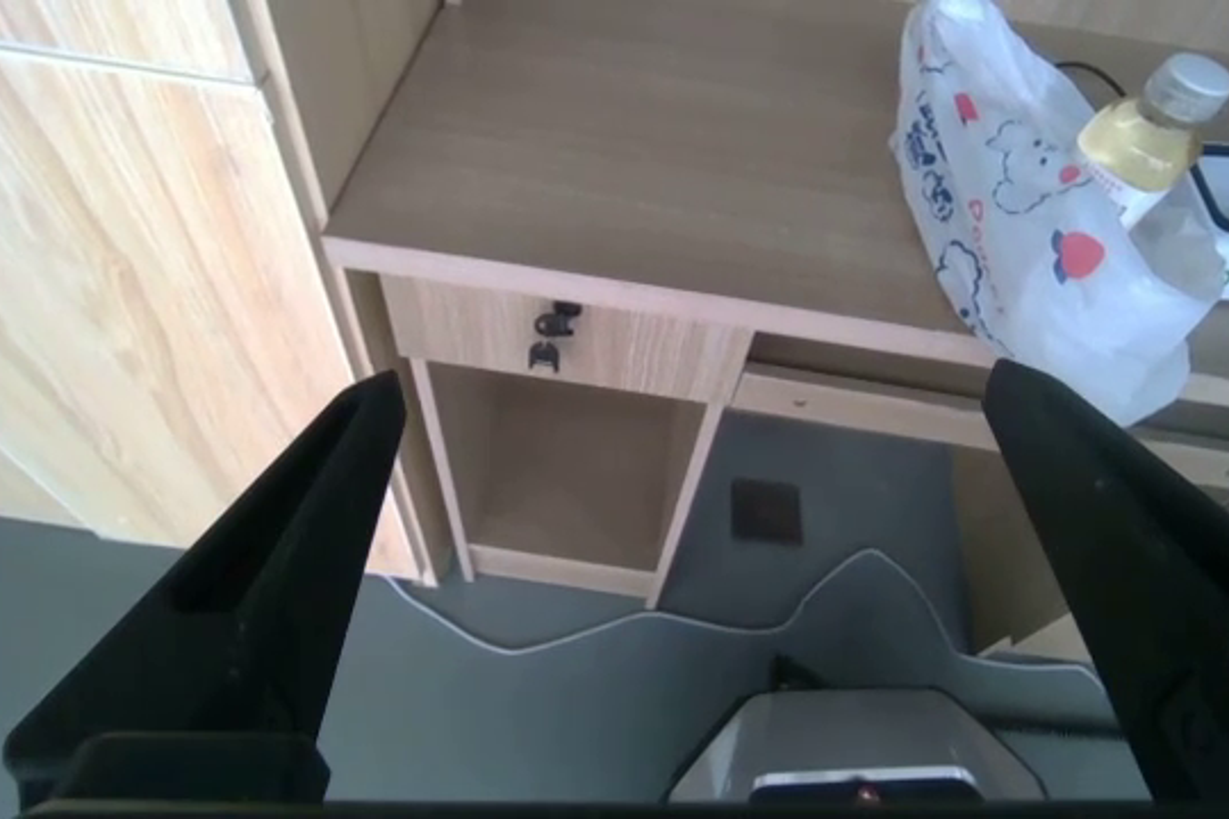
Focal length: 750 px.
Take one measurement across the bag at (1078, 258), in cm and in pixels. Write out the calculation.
Actual size ~ 27.3 cm
Opposite edges: (902, 91), (1186, 360)
Size in the image = sqrt((1186 - 902)**2 + (360 - 91)**2) = 391 px
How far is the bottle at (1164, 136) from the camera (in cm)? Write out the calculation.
Actual size ~ 5.4 cm
Opposite edges: (1127, 99), (1192, 163)
Size in the image = sqrt((1192 - 1127)**2 + (163 - 99)**2) = 91 px
Depth = focal length * actual size / size in the image = 750 * 5.4 / 91 = 44.5 cm
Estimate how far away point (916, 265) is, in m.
0.562
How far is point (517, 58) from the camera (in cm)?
66.2
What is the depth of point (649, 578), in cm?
104.3
